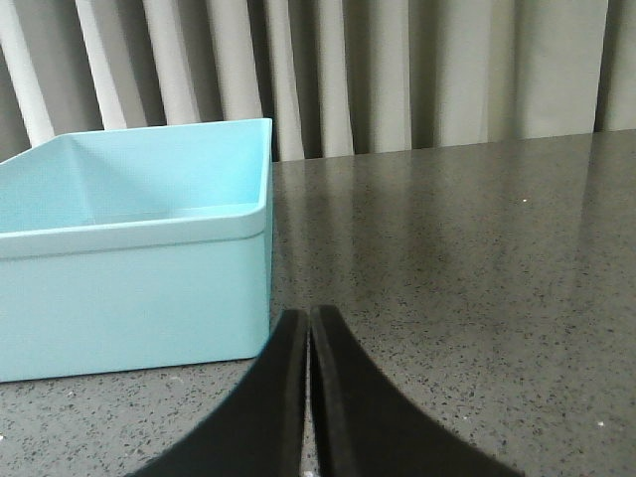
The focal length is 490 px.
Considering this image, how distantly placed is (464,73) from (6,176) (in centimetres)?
59.9

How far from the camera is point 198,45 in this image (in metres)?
0.724

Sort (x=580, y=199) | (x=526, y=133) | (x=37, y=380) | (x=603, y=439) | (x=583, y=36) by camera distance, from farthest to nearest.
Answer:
(x=526, y=133)
(x=583, y=36)
(x=580, y=199)
(x=37, y=380)
(x=603, y=439)

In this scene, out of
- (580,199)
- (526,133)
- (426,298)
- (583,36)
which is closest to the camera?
(426,298)

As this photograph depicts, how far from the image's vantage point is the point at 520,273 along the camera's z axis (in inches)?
15.32

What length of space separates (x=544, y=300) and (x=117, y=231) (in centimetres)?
28.7

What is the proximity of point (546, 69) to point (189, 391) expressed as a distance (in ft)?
2.262

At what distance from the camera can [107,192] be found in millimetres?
569

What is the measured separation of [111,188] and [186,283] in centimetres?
34.0

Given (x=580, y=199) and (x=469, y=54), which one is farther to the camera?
(x=469, y=54)

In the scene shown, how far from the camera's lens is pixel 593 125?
0.771 m

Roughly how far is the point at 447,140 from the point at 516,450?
59.8 centimetres

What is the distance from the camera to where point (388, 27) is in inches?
27.20

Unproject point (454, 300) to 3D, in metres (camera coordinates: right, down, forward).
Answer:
(0.100, 0.062, 0.359)

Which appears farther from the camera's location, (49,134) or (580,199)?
(49,134)

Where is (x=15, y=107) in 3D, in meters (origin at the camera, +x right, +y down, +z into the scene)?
(-0.461, -0.165, 0.746)

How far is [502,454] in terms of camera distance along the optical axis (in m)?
0.232

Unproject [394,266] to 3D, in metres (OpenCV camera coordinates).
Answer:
(0.064, 0.043, 0.415)

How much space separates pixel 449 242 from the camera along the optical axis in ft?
1.478

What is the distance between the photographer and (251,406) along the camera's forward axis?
73 millimetres

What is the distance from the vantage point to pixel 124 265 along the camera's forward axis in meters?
0.271

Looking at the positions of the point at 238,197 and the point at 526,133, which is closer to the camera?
the point at 238,197

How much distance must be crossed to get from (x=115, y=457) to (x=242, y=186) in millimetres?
368
